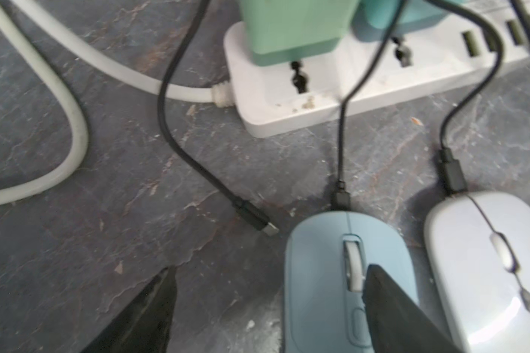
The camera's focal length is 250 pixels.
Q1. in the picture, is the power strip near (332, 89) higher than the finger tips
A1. yes

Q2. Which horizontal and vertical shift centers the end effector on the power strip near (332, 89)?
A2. right: 1.2 inches; up: 2.2 inches

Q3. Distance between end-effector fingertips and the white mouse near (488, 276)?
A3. 3.8 inches

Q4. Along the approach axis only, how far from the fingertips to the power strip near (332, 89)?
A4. 2.0 inches

